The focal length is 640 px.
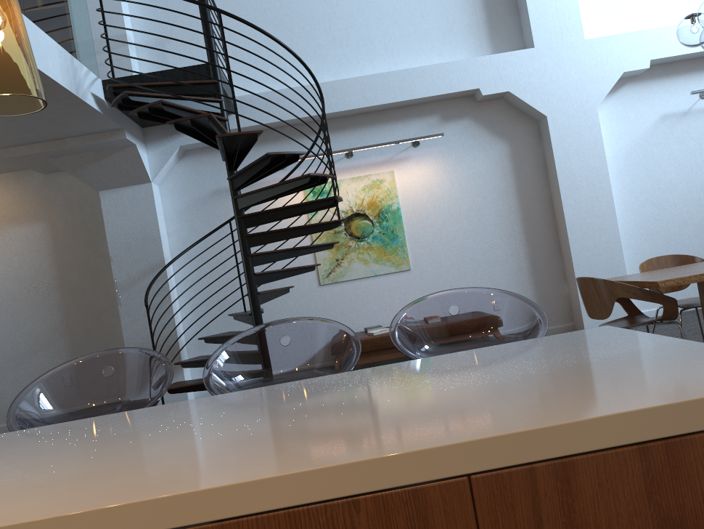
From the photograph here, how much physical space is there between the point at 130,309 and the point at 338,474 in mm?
6784

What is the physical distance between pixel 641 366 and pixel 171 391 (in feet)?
17.9

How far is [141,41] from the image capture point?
7.64m

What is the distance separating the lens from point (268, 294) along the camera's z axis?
6.43 metres

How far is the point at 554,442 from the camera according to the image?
0.98 metres

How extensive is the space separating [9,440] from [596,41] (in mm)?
7542

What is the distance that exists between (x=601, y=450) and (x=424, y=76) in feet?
22.6

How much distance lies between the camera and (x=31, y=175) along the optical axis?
757 cm

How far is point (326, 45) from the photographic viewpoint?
769 centimetres

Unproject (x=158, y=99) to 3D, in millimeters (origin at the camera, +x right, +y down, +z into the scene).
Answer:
(-1705, -1449, 5677)

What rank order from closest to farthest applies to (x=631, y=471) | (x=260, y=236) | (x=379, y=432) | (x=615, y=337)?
(x=631, y=471) → (x=379, y=432) → (x=615, y=337) → (x=260, y=236)

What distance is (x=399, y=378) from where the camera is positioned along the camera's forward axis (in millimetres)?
1615

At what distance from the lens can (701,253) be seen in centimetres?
777

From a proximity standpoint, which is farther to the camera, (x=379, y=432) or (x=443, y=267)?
(x=443, y=267)

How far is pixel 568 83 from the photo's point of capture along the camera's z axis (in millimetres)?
7461

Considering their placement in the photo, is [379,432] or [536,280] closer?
[379,432]

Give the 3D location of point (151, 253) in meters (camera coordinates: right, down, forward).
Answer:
(-2.27, -0.13, 7.30)

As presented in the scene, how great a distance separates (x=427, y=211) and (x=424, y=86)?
1.44 m

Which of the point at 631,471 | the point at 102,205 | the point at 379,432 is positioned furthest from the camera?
the point at 102,205

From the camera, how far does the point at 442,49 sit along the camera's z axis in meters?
7.73

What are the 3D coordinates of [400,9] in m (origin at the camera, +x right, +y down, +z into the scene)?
(0.58, -3.05, 7.73)

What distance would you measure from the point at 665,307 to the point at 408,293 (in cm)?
362

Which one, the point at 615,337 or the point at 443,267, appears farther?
the point at 443,267
